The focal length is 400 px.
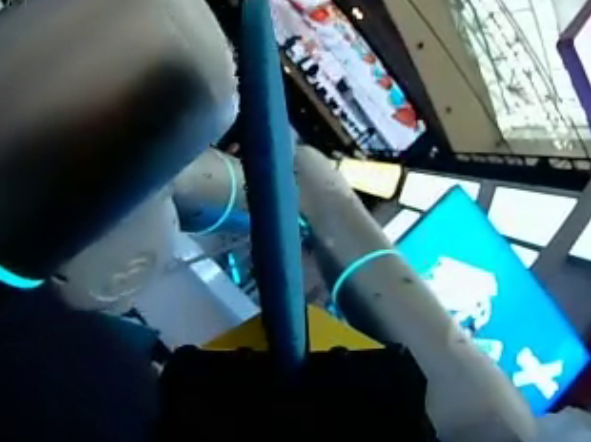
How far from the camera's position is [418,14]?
5055mm

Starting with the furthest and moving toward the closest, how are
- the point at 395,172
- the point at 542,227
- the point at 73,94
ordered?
the point at 395,172, the point at 542,227, the point at 73,94

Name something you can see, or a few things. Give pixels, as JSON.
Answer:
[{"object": "insole", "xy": [271, 181]}]

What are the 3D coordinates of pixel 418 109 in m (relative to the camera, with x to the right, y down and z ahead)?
(2.039, -1.794, 6.252)

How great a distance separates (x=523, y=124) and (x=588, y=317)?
12.645 ft

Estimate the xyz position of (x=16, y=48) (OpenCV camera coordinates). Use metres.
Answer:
(-0.091, -0.051, 0.098)

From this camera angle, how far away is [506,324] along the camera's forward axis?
4.478ft

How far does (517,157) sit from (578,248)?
3.01 m

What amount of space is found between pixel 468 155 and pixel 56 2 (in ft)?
21.93

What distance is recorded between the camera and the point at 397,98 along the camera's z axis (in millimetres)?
6262

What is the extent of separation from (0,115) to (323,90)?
6600mm

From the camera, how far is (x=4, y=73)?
3.81 inches

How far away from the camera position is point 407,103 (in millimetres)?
6277

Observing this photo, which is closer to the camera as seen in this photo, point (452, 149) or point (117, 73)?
point (117, 73)

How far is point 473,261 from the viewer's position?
1.39 metres

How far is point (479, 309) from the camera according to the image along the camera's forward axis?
1.37 metres

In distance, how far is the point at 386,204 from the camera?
214.95 inches

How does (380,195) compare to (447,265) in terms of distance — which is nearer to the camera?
(447,265)
